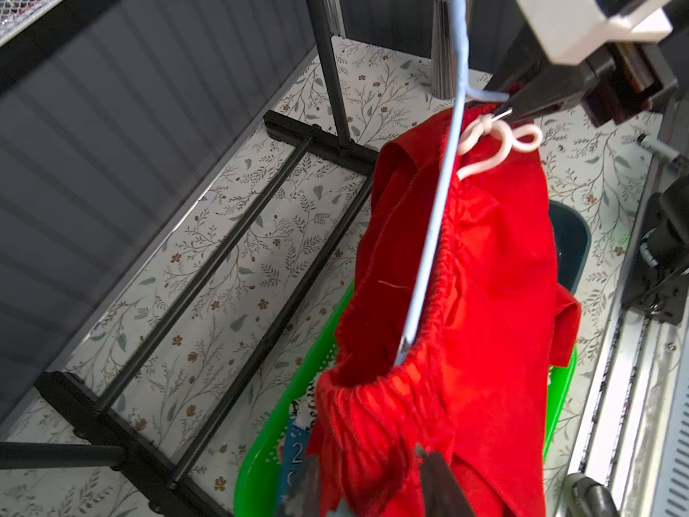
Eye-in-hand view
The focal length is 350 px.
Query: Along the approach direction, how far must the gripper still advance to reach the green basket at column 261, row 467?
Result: ~7.4 in
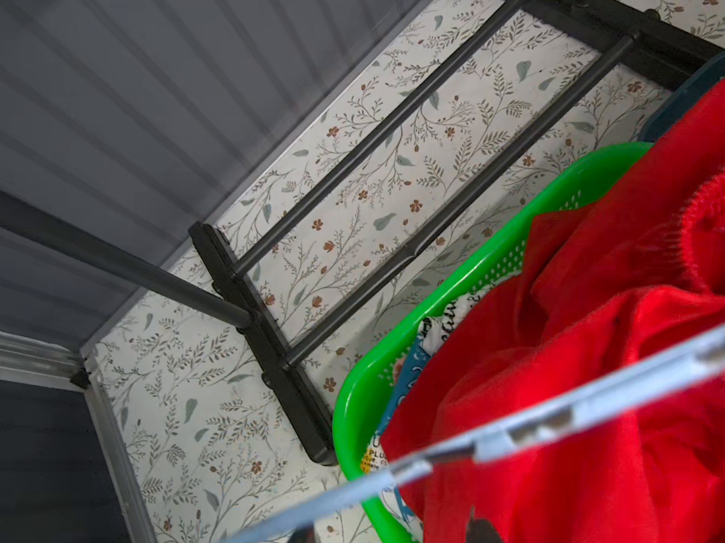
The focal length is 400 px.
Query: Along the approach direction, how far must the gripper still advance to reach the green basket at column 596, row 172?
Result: ~11.8 in
